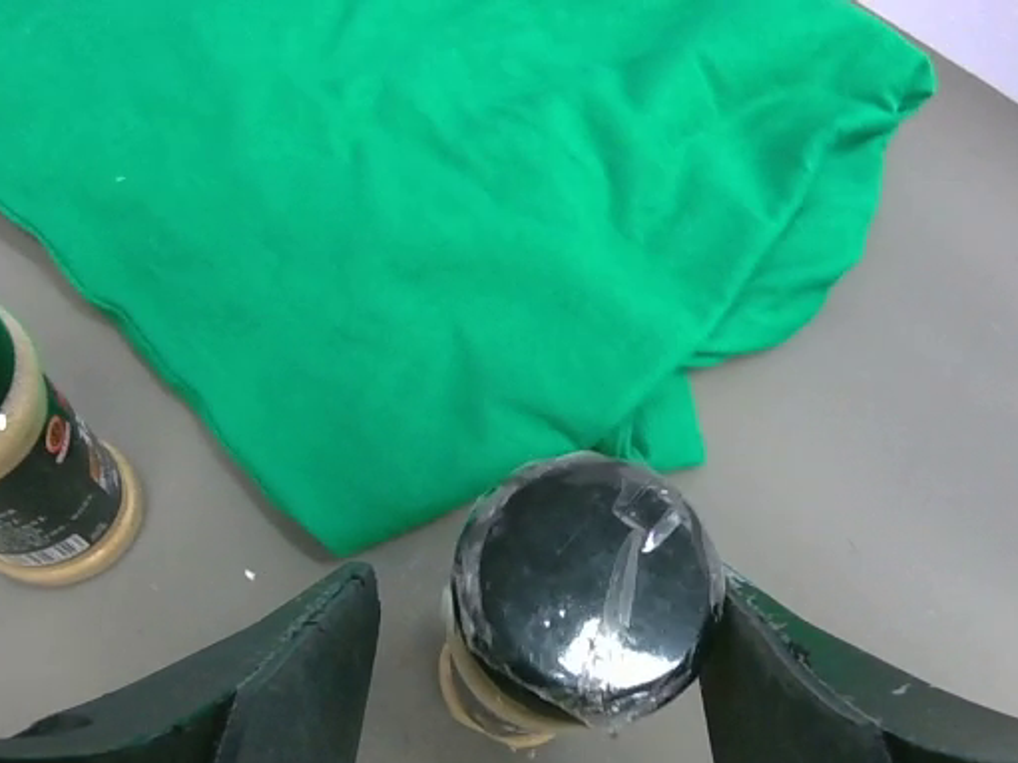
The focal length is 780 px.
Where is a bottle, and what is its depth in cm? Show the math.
Position in the image: (584, 596)
Edges: (453, 574), (704, 639)
Apparent size = √((704 − 453)² + (639 − 574)²) = 259 px
Actual size ≈ 3.8 cm
Depth = focal length × actual size / apparent size = 780 × 3.8 / 259 = 11.4 cm
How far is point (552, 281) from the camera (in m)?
0.235
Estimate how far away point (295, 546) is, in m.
0.213
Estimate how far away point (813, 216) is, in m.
0.265
